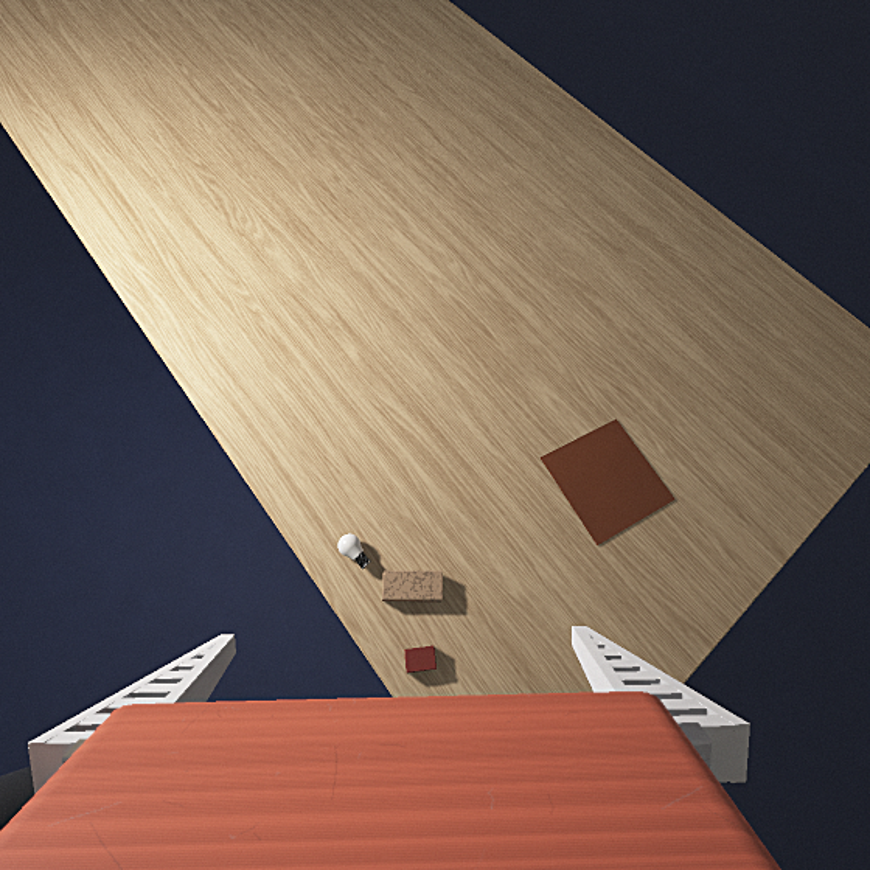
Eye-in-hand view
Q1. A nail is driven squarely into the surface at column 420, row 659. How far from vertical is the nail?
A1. 0 deg.

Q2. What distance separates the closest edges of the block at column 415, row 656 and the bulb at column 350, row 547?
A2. 8 cm.

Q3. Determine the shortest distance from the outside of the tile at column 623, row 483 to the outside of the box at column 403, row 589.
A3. 16 cm.

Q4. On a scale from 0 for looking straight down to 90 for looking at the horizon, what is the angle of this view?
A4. 25 deg.

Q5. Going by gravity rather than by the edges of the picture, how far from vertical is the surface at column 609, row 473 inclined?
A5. 90 deg.

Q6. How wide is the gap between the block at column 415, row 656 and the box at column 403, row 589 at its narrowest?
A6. 4 cm.

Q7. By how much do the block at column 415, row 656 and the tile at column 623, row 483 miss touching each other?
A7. 19 cm.

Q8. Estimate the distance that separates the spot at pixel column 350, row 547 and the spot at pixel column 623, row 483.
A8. 30 cm.

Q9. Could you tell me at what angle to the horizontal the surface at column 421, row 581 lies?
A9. 0 deg.

